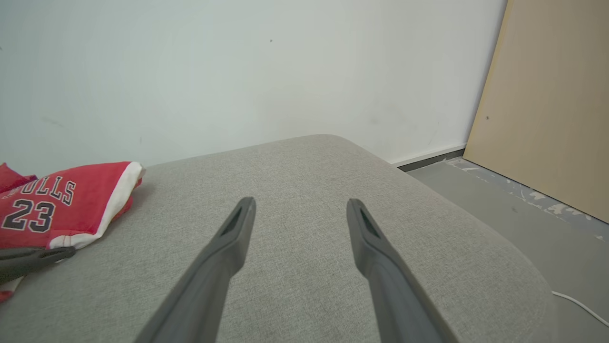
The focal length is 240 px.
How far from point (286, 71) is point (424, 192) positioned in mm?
481

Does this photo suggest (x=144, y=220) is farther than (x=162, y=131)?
No

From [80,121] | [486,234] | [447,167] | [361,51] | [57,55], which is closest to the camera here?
[486,234]

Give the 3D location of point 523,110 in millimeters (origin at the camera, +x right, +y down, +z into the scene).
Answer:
(790, -216, 805)

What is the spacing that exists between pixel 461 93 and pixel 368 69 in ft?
1.510

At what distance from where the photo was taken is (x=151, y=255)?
0.735ft

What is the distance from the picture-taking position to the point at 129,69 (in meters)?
0.508

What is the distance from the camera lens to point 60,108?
0.490m

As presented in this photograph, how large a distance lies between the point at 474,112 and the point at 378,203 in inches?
38.86

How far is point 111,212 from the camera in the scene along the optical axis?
25.1 centimetres

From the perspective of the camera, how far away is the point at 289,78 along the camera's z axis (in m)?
0.647

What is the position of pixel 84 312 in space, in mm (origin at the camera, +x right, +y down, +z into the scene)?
(-173, 113, 178)

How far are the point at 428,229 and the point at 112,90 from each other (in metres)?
0.667

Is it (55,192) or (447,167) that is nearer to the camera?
(55,192)

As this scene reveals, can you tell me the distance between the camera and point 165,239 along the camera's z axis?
0.789 ft

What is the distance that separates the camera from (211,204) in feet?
0.951

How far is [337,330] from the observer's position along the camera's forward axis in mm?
177

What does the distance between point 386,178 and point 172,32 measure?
54.2 centimetres

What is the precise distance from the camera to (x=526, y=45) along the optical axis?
74.4 centimetres

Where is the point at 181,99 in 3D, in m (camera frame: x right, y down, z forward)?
(-0.298, -0.176, 0.572)

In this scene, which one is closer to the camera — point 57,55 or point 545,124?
point 57,55

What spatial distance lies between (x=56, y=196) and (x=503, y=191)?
1.177m

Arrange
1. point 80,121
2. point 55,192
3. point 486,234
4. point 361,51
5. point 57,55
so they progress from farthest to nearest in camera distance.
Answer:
point 361,51, point 80,121, point 57,55, point 486,234, point 55,192
